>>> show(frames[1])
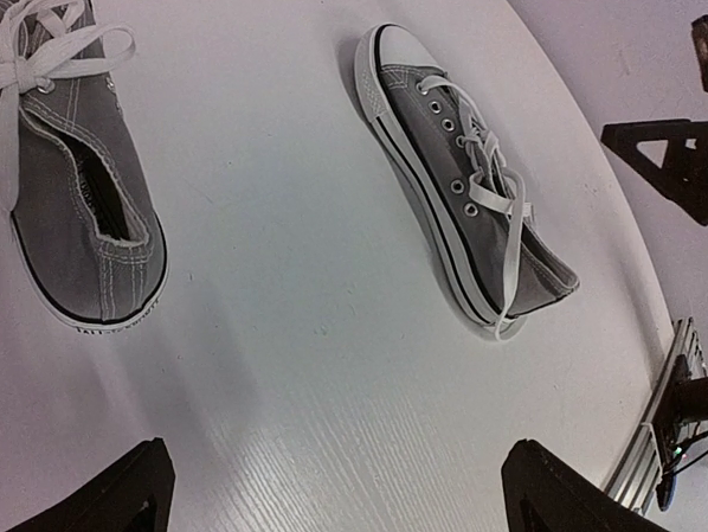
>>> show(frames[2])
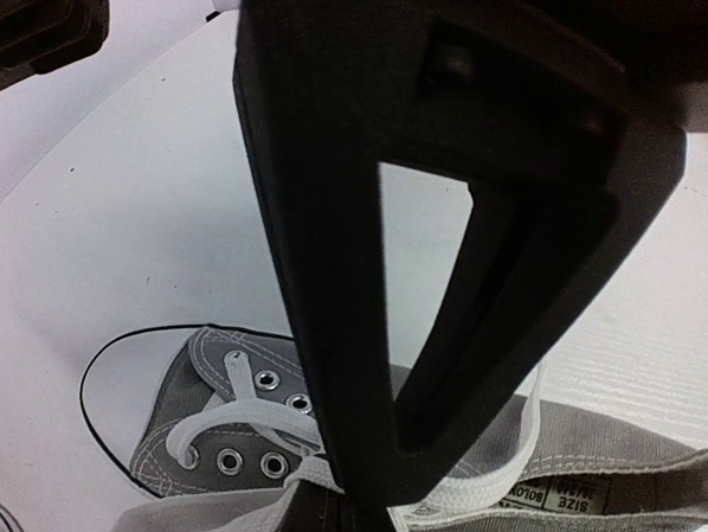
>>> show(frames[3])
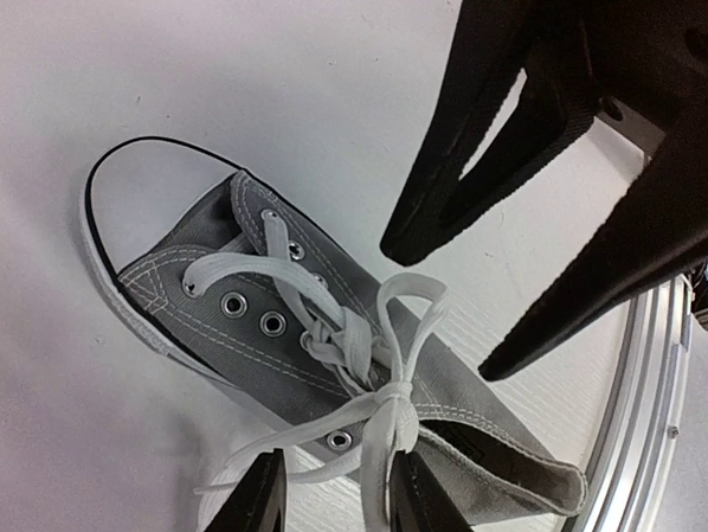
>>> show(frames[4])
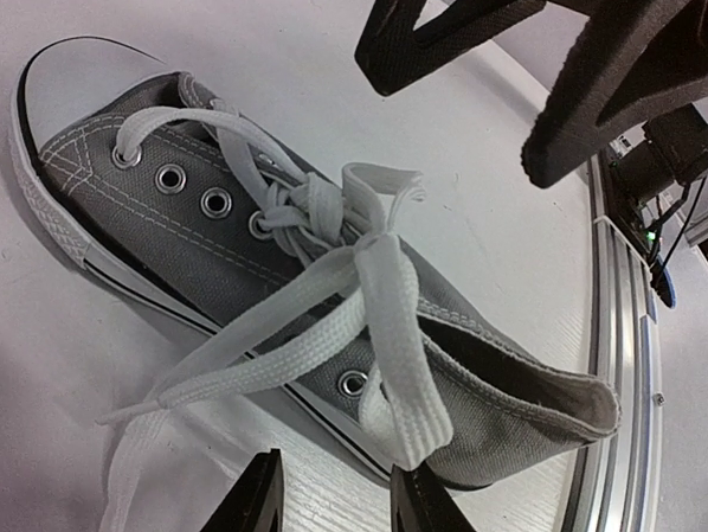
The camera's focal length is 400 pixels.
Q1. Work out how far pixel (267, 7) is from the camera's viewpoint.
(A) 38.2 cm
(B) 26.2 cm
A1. B

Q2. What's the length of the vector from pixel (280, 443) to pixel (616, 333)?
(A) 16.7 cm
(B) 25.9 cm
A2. B

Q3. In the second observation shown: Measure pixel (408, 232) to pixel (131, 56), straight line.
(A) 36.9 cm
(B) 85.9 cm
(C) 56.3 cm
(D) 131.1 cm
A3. C

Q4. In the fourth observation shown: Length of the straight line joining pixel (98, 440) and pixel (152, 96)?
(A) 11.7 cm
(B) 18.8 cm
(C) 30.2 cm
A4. A

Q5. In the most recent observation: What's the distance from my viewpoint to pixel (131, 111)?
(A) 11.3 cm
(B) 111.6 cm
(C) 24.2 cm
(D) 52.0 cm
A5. A

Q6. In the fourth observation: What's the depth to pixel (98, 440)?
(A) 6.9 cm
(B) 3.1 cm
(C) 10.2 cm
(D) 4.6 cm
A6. C

